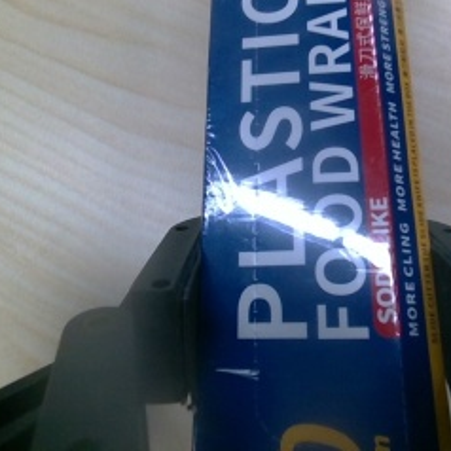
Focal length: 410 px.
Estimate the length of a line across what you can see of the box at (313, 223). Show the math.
Physical size ≈ 3.9 cm
Opposite edges: (203, 223), (425, 223)
Size in pixels = 425 - 203 = 222 px
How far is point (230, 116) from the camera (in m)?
0.079
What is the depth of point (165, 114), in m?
0.150
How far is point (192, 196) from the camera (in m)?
0.142
